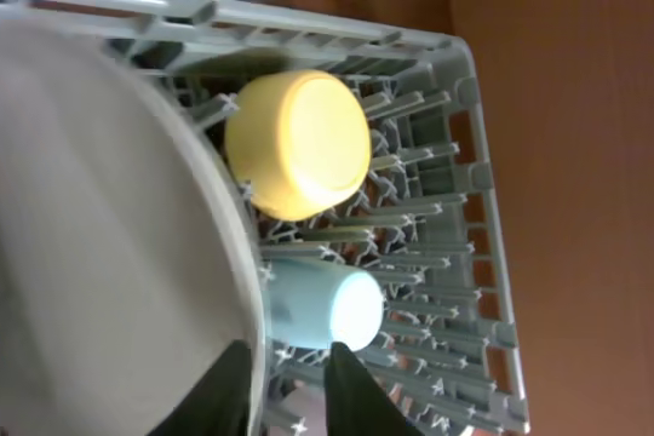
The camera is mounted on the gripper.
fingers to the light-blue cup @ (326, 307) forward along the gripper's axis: 142 millimetres
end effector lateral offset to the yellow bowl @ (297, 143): right 6 millimetres
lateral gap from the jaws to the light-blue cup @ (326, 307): right 26 millimetres
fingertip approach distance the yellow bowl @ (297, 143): 187 millimetres
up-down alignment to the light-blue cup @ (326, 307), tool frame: down 92 millimetres
